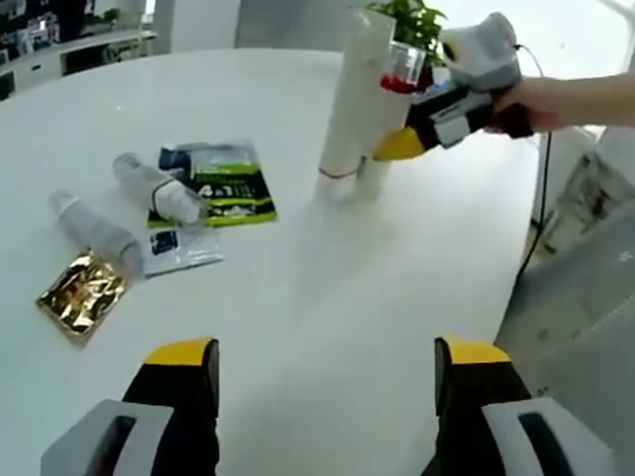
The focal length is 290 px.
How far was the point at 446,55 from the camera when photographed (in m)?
0.239

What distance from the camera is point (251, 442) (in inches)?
5.03

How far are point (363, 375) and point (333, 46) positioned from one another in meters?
2.987

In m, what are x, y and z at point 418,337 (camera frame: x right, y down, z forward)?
(0.074, 0.074, 0.198)

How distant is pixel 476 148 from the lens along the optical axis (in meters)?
0.568

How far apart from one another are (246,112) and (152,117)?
0.521 ft

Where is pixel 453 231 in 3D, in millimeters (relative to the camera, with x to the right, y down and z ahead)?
(153, -6, 305)

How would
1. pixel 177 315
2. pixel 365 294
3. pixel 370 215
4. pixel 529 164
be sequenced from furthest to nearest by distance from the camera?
pixel 529 164, pixel 370 215, pixel 365 294, pixel 177 315

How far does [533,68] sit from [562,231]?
1.212 metres

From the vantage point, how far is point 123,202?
238 millimetres

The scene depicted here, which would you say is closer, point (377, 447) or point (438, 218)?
point (377, 447)

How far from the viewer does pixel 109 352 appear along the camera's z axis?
0.141m

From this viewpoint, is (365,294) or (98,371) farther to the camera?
(365,294)

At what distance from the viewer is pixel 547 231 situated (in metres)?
1.618

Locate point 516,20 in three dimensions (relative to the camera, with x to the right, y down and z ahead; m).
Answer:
(1.507, -1.594, 1.330)

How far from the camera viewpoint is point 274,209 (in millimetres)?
271

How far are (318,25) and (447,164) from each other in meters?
2.757

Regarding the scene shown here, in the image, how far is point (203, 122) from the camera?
15.44 inches

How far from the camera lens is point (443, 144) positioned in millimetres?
250

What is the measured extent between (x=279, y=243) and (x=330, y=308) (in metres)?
0.072

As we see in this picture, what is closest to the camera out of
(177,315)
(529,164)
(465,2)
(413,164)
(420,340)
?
(177,315)

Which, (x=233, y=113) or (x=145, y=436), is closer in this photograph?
(x=145, y=436)

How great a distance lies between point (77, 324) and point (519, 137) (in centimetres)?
43.6
